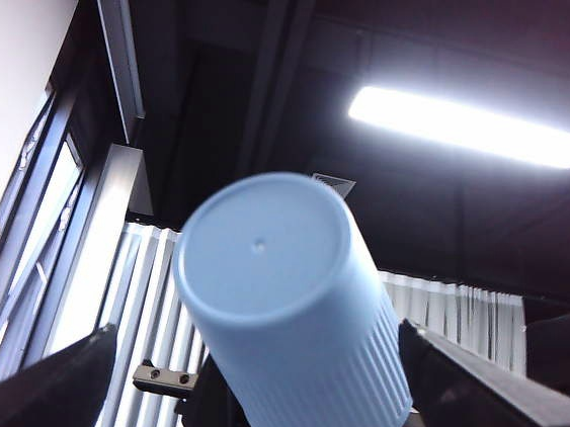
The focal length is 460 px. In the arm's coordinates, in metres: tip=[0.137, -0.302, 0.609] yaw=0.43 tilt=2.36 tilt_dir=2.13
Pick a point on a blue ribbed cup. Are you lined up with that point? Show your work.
Blue ribbed cup: pixel (283, 293)
Spot straight below the gripper: (258, 336)
Gap right in the image: about 0.006 m
Gap up in the image: about -0.005 m (as if seen from straight overhead; perspective puts the point's pixel above the landing spot)
Image right, in the arm's axes = (cos(yaw), sin(yaw)) = (cos(0.43), sin(0.43)) = (0.909, 0.417)
Image up, in the arm's axes = (-sin(yaw), cos(yaw)) = (-0.417, 0.909)
Move = gap right * image right + gap up * image up = 0.006 * (0.909, 0.417) + (-0.005) * (-0.417, 0.909) = (0.008, -0.002) m
Goal = tip + move = (0.137, -0.302) + (0.008, -0.002) = (0.145, -0.304) m
Distance to move = sqrt(0.008^2 + (-0.002)^2) = 0.008 m
Lined up (within 0.02 m)? 0.008 < 0.02, so yes
